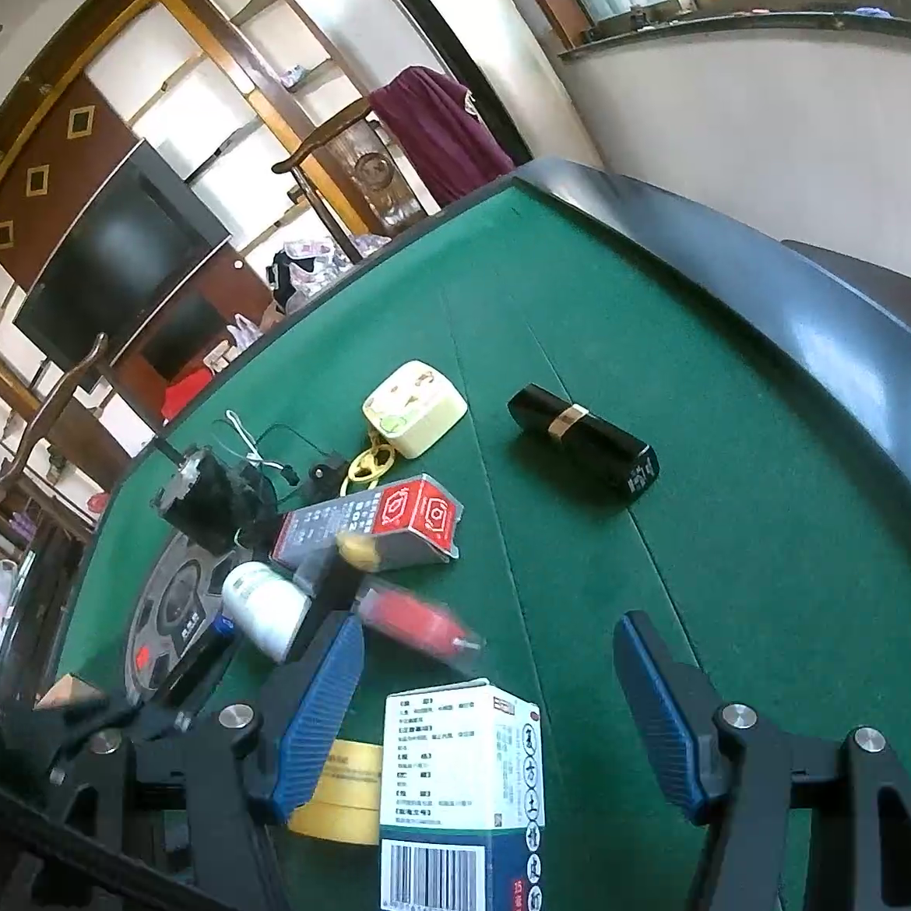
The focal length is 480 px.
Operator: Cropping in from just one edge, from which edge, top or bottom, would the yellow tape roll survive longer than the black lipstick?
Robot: top
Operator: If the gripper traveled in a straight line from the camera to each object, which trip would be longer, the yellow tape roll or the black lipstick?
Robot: the black lipstick
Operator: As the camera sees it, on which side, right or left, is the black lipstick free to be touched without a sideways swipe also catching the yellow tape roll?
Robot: right
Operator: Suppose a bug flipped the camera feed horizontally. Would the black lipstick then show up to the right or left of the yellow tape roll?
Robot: left
